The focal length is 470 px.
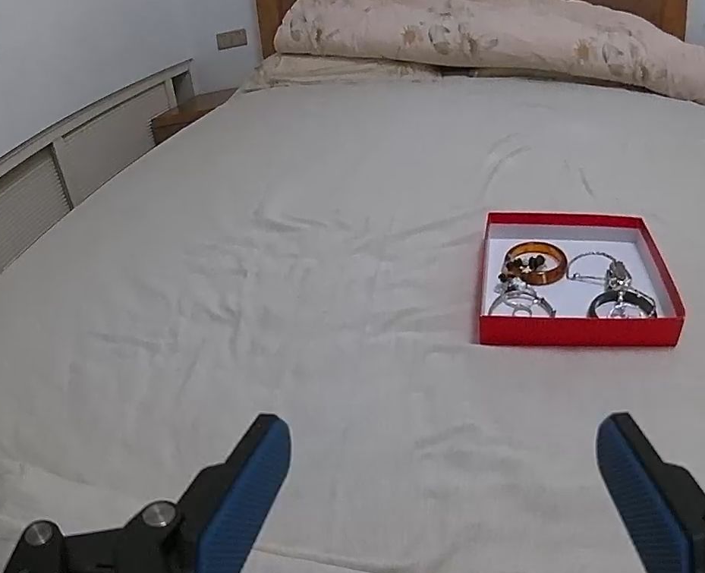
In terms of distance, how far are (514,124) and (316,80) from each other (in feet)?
2.83

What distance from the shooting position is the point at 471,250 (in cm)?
56.9

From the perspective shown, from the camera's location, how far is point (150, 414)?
1.407 feet

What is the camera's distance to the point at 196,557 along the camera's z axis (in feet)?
0.23

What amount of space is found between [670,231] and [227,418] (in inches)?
24.21

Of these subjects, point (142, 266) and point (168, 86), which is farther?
point (168, 86)

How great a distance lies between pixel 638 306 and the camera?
0.43 metres

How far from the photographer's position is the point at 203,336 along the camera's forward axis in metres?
0.51

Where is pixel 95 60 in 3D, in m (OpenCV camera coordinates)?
(-1.090, -0.891, 1.525)

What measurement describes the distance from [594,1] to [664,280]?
1.62m

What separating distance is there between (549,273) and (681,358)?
6.99 inches

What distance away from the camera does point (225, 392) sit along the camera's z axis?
43.9 centimetres

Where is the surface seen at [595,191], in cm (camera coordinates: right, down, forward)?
(38.4, -15.6, 66.4)

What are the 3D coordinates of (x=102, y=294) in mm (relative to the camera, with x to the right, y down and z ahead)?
(-379, 11, 626)

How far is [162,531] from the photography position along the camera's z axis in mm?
75

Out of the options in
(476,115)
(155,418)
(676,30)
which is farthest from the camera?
(676,30)

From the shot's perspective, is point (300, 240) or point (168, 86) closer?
point (300, 240)

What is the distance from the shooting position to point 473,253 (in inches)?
22.12

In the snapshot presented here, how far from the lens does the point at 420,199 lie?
705 mm

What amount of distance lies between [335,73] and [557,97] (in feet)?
2.54

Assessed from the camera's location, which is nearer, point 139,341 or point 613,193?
point 139,341

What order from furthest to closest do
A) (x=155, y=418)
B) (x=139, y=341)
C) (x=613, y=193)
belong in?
1. (x=613, y=193)
2. (x=139, y=341)
3. (x=155, y=418)

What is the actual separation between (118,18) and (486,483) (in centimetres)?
212.4
